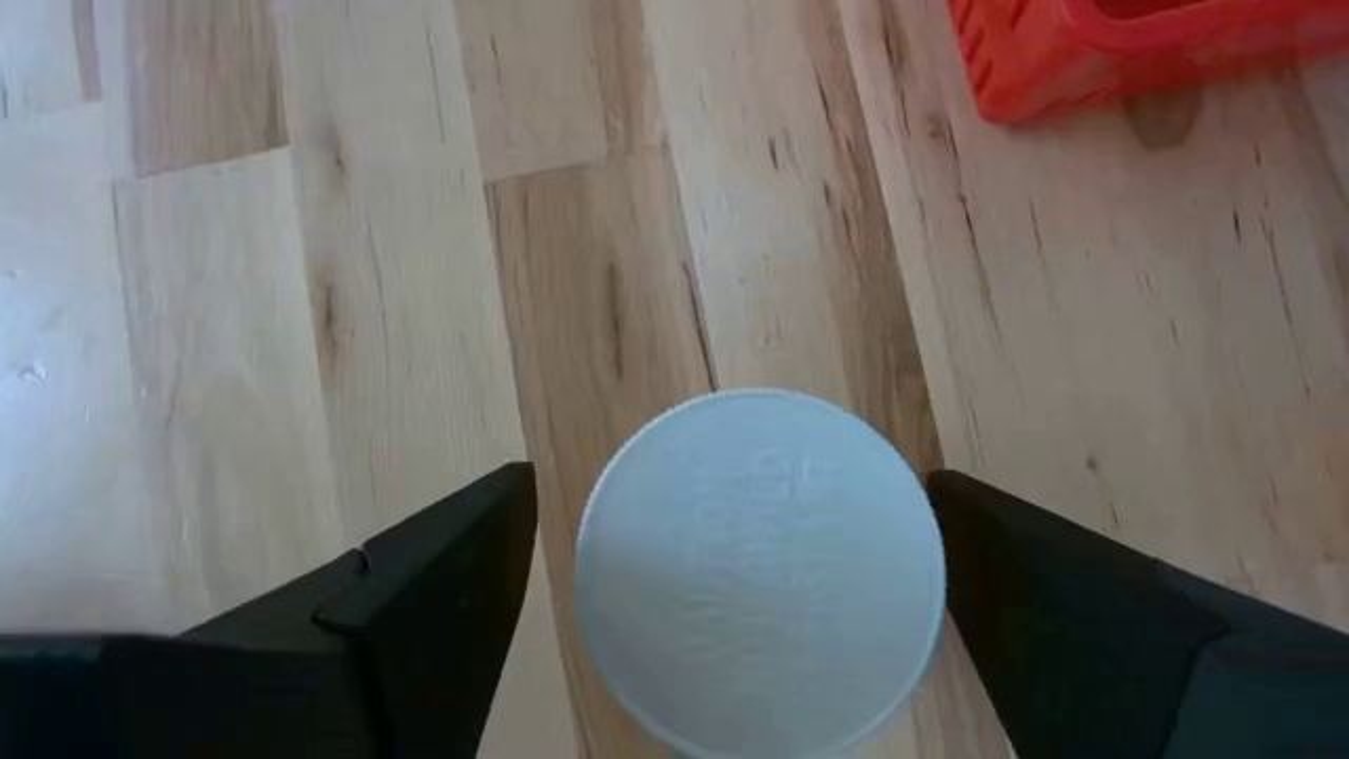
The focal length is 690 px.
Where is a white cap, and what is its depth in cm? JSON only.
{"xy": [761, 568], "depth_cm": 8.1}
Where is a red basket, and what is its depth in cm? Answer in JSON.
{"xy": [1061, 53], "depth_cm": 11.4}
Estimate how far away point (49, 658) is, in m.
0.034
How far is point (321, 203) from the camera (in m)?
0.157
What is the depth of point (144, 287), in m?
0.157
